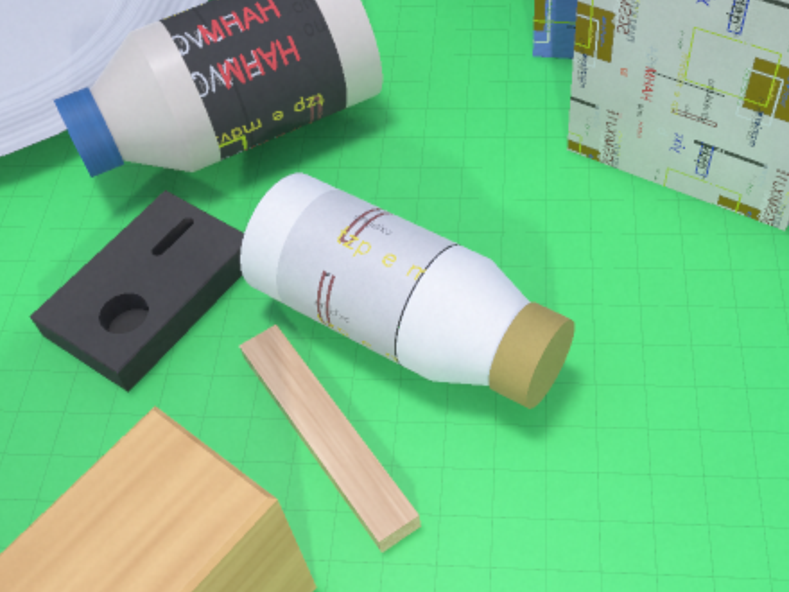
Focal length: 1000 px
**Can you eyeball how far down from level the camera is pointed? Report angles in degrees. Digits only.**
53

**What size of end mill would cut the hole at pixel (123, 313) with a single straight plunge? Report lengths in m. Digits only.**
0.017

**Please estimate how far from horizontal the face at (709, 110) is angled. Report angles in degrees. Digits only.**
90

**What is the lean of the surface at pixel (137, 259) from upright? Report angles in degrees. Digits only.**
90

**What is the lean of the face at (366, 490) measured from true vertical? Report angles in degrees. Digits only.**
90

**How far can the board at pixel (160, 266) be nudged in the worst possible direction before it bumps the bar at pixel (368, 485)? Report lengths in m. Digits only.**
0.024

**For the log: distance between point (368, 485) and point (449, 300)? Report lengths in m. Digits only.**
0.060

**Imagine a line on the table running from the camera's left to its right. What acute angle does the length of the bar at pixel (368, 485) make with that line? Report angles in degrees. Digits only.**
57

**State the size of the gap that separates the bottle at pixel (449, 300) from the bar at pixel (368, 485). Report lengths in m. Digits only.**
0.007

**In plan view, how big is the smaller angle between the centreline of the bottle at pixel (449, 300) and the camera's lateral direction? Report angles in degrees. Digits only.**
34

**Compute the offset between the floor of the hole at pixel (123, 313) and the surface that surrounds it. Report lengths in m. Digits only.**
0.009

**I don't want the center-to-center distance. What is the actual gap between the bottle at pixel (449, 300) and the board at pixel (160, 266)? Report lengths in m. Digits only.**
0.014

